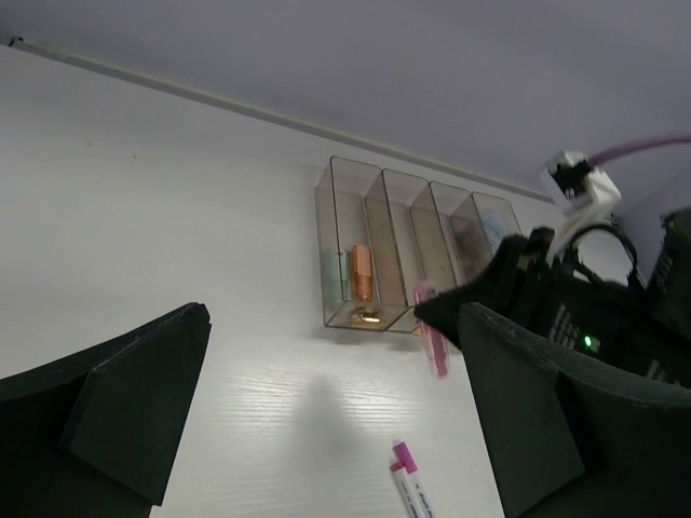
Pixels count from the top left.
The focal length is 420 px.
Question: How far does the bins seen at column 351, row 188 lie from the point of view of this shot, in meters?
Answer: around 0.611 meters

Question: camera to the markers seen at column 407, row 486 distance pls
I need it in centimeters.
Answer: around 42.0 centimeters

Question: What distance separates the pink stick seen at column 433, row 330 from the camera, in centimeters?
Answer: around 36.6 centimeters

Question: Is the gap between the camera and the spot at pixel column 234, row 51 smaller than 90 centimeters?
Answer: yep

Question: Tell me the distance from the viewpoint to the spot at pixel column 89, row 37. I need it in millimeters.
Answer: around 568 millimeters

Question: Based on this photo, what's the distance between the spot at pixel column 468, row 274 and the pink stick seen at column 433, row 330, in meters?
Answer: around 0.284 meters

